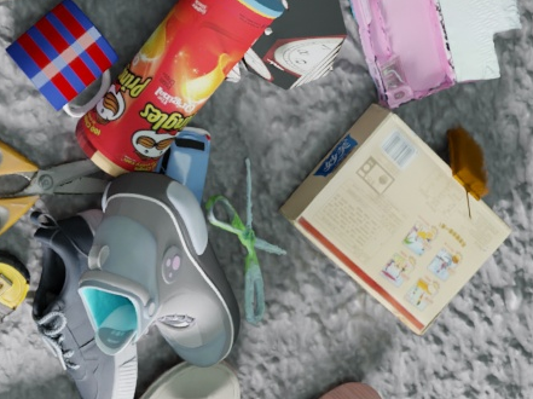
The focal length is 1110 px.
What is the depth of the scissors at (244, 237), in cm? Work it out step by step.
Opposite edges: (212, 195), (259, 322)
Actual size across the view ~ 13.6 cm
Size in pixels = sqrt((259 - 212)**2 + (322 - 195)**2) = 135 px
Depth = focal length * actual size / size in pixels = 1110 * 13.6 / 135 = 111.8 cm
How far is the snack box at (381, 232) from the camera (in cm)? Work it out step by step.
Opposite edges: (337, 140), (481, 267)
Actual size across the view ~ 20.3 cm
Size in pixels = sqrt((481 - 337)**2 + (267 - 140)**2) = 192 px
Depth = focal length * actual size / size in pixels = 1110 * 20.3 / 192 = 117.4 cm
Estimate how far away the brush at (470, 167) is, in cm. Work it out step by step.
Opposite edges: (460, 125), (470, 196)
Actual size across the view ~ 7.4 cm
Size in pixels = sqrt((470 - 460)**2 + (196 - 125)**2) = 72 px
Depth = focal length * actual size / size in pixels = 1110 * 7.4 / 72 = 114.1 cm
